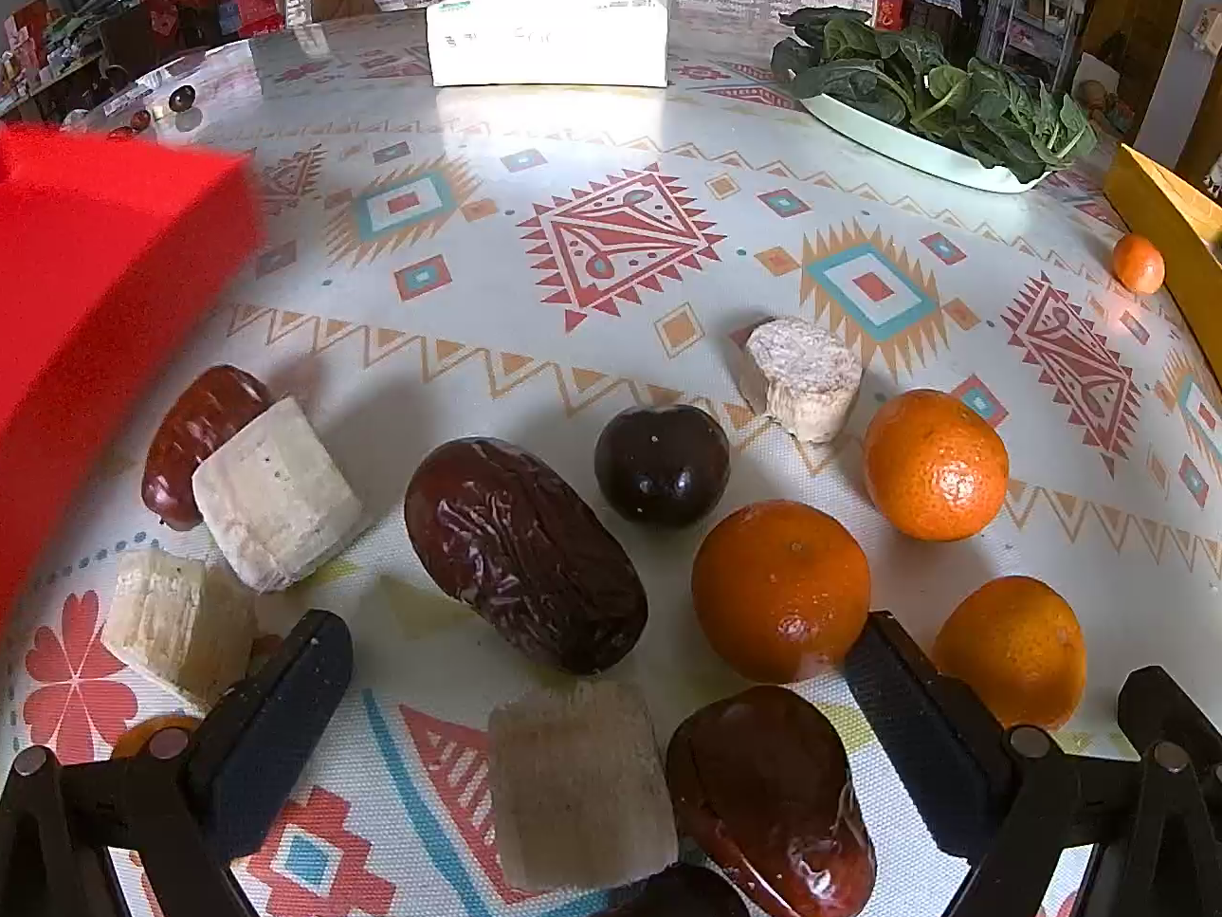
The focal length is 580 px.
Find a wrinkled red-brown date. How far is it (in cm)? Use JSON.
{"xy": [504, 536], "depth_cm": 9.6}
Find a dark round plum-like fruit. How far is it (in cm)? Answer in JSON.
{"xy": [662, 459], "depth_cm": 11.5}
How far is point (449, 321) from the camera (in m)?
0.171
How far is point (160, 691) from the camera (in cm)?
10.1
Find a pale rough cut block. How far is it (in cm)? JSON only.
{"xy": [583, 815], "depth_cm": 7.2}
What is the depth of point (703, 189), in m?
0.219
